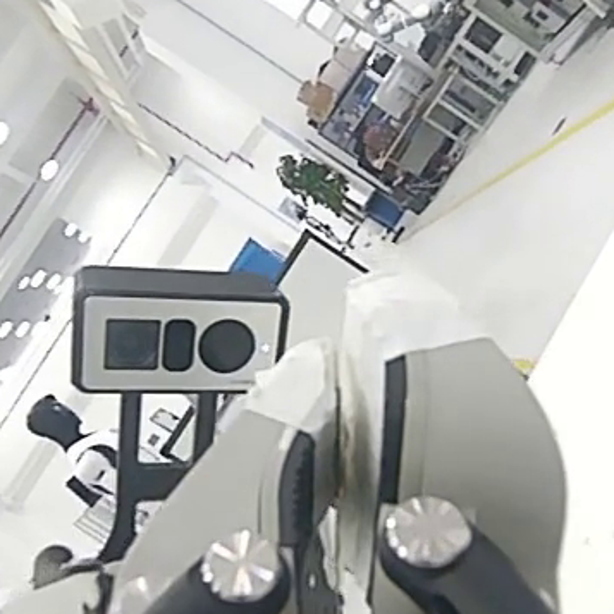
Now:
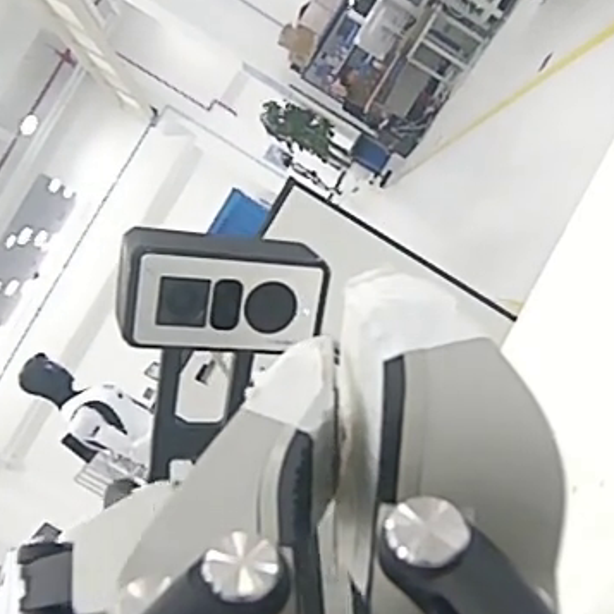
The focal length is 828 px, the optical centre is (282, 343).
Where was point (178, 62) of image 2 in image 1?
[198, 114]
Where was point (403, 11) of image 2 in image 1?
[420, 72]
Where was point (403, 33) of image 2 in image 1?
[420, 93]
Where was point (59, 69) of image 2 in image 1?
[81, 117]
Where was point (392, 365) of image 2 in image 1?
moved
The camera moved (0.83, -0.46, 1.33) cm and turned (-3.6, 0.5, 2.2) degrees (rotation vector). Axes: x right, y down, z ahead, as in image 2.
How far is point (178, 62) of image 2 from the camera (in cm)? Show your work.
Match in image 1: (198, 114)
Lens distortion: small
With the camera's turn undone = (198, 114) rotated by (3.6, -0.5, -2.2) degrees = (179, 60)
Parallax in y = 60 - 62 = -2 px, too small to triangulate
Depth ≈ 671.8 cm
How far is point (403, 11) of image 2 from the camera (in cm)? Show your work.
Match in image 1: (420, 72)
Lens distortion: small
With the camera's turn undone = (420, 72) rotated by (3.6, -0.5, -2.2) degrees = (404, 8)
Parallax in y = 8 - 11 = -3 px, too small to triangulate
Depth ≈ 634.3 cm
